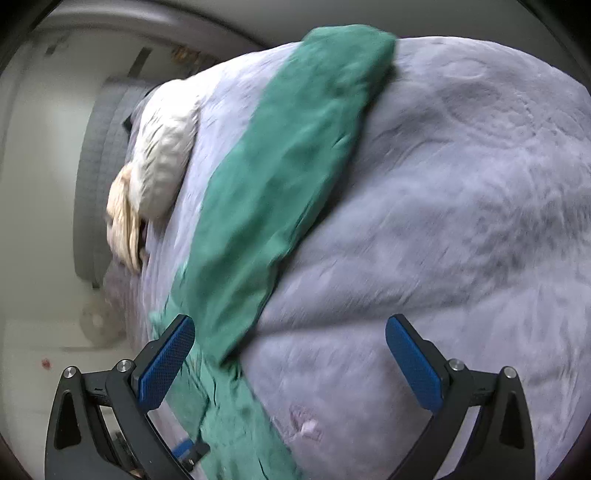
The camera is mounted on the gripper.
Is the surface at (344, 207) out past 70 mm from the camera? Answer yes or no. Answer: yes
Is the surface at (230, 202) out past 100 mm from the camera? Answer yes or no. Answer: yes
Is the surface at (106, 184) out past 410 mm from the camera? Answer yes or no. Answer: yes
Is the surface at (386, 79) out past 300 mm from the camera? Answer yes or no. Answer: no
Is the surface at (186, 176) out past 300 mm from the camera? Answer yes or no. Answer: yes
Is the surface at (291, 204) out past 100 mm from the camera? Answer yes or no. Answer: yes
